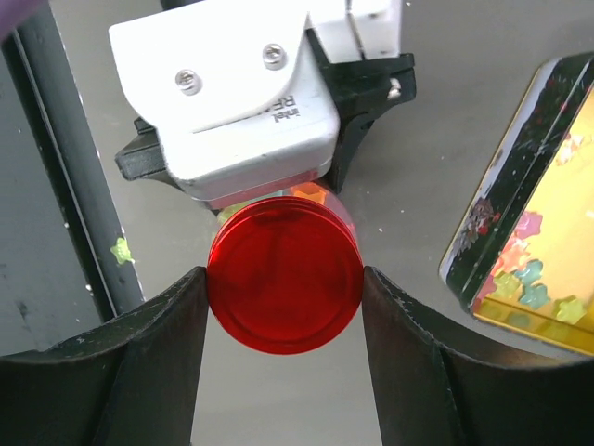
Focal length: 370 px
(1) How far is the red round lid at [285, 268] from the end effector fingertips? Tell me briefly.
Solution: My estimate: 0.2 in.
